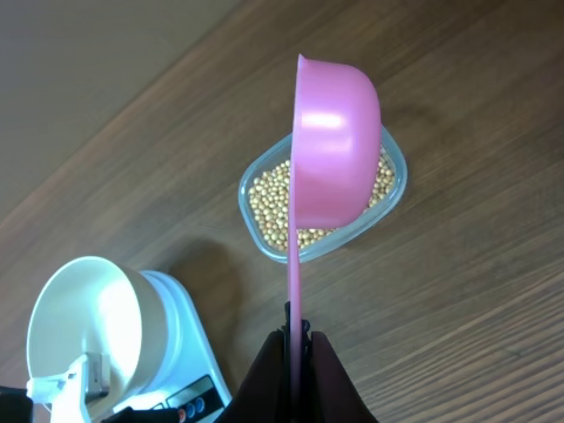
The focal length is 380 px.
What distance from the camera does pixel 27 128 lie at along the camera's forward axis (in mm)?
570

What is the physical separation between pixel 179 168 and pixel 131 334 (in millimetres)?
223

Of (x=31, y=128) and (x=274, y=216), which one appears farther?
(x=31, y=128)

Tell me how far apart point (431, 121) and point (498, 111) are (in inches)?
2.51

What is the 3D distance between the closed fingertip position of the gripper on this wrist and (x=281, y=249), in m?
0.270

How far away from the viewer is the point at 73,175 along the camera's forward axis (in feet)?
2.072

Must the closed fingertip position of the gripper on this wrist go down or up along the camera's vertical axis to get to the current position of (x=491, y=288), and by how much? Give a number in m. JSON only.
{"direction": "down", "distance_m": 0.036}

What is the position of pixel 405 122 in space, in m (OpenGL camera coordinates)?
(0.135, 0.096, -0.407)

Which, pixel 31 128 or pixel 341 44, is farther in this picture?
pixel 31 128

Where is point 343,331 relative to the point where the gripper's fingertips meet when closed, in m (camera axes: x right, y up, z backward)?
(0.060, -0.090, -0.296)

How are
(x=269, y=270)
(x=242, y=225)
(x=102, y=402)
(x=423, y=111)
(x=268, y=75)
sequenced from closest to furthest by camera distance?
(x=102, y=402) < (x=423, y=111) < (x=269, y=270) < (x=242, y=225) < (x=268, y=75)

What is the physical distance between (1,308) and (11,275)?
0.178ft

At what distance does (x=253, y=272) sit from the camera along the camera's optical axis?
1.478 ft

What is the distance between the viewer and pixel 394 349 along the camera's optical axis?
0.365 m

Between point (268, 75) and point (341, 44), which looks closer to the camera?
point (341, 44)

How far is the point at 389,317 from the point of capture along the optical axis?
1.225 ft

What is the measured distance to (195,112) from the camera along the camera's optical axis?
0.545m

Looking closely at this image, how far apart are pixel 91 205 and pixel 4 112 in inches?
6.52

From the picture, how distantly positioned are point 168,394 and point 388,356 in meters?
0.253

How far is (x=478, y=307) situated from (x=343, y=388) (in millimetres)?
330

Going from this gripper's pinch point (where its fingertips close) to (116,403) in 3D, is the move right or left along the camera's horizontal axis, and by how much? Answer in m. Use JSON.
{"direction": "left", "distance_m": 0.163}

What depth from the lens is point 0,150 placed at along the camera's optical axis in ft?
1.902

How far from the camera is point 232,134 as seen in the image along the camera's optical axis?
1.668ft

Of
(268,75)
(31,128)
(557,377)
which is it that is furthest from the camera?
(31,128)

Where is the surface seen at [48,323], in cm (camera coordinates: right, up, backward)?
(-27.0, -13.0, -45.1)

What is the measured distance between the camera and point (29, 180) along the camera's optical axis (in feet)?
2.140

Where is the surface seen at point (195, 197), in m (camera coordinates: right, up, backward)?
(-0.114, 0.018, -0.512)
